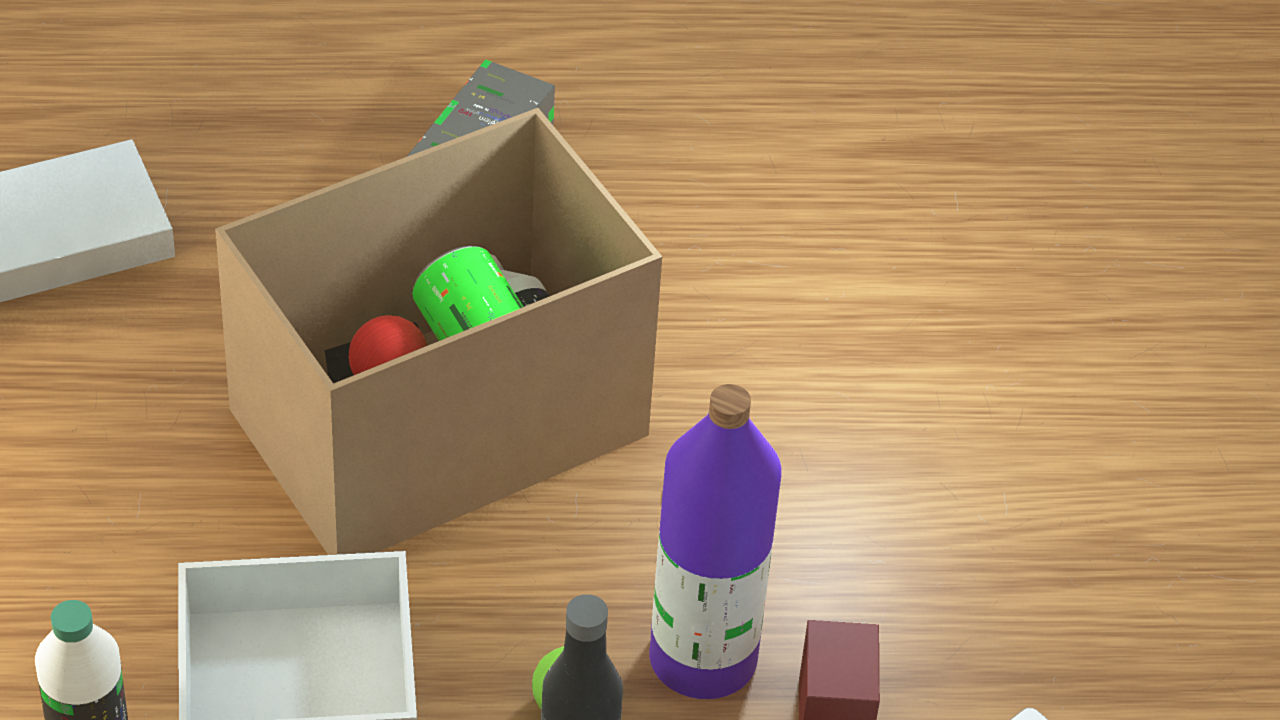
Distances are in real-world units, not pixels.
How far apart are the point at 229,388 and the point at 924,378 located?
0.606 m

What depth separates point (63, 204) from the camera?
2.695 meters

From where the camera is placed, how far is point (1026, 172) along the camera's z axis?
9.307 feet

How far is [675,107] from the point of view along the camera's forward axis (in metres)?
2.874

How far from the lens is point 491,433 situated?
2467 mm

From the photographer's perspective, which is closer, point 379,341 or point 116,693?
point 116,693

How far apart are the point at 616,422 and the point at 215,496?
342 mm

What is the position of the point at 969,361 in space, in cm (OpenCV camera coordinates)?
(29.2, 0.1, 267.0)

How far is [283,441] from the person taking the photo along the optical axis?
8.140 feet

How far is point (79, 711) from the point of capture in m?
2.260

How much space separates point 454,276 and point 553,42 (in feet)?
1.696

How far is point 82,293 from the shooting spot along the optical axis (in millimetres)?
2674

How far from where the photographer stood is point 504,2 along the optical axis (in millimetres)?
2964

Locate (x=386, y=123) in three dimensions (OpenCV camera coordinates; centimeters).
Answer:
(-23.9, -22.3, 284.0)

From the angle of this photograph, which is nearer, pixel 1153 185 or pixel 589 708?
pixel 589 708

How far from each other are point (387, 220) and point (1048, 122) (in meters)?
0.709

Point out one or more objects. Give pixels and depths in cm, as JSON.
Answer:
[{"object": "bottle", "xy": [79, 668], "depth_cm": 223.6}]

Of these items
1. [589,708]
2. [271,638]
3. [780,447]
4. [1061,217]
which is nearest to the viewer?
[589,708]
